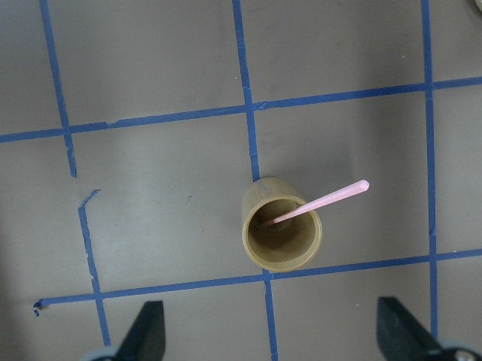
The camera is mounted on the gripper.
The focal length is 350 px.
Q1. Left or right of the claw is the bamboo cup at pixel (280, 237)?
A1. right

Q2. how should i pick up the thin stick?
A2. pinch it gently near its raised end and lift it up and out.

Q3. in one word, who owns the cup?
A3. unknown

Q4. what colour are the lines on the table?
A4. dark blue

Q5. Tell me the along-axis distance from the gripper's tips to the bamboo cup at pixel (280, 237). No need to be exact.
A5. about 29 centimeters

